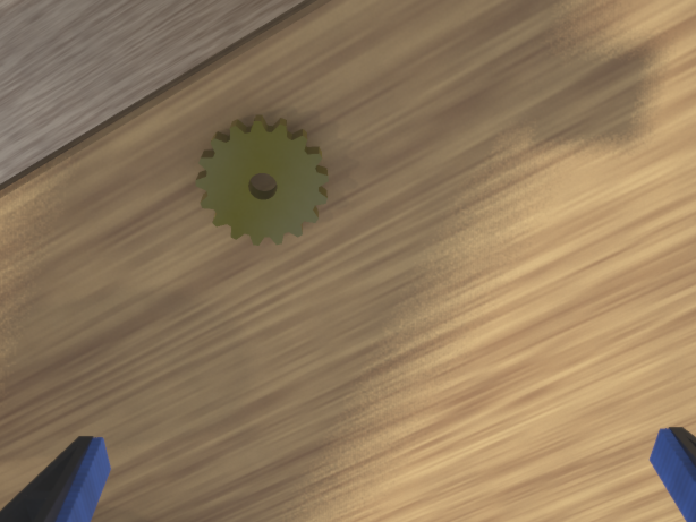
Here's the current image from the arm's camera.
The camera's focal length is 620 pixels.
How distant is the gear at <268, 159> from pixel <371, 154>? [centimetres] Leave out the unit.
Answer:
3.6
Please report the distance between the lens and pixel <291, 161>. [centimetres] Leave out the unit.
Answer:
20.4
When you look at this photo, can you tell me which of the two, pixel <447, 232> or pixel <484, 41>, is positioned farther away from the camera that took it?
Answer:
pixel <447, 232>
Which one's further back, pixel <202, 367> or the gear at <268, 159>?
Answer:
pixel <202, 367>
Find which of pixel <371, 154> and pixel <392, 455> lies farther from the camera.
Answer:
pixel <392, 455>
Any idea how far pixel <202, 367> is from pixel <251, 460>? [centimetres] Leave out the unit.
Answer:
5.4
